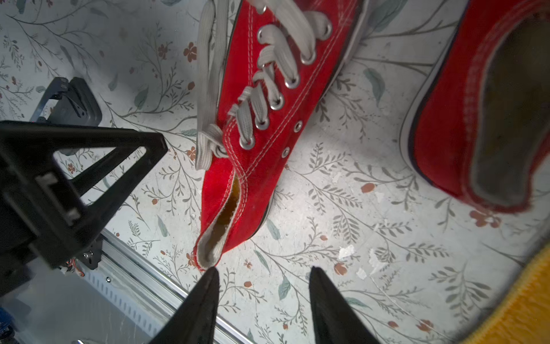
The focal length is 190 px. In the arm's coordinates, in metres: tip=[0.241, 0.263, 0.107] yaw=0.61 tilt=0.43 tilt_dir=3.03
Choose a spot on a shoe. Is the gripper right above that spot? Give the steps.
Shoe: at (474, 138)
Where the gripper would land: (300, 205)
Error right in the picture ≈ 0.085 m
Error up in the picture ≈ 0.065 m
Picture right, in the arm's axes = (cos(yaw), sin(yaw)) = (cos(0.61), sin(0.61)) = (0.820, 0.573)
Picture up, in the arm's axes = (-sin(yaw), cos(yaw)) = (-0.573, 0.820)
Move = error right × picture right + error up × picture up = 0.085 × (0.820, 0.573) + 0.065 × (-0.573, 0.820) = (0.032, 0.102) m
Target = tip + move = (0.241, 0.263) + (0.032, 0.102) = (0.273, 0.365) m
Length of the move = √(0.032² + 0.102²) = 0.107 m
Lined up (within 0.02 m)? 0.107 ≥ 0.02, so no
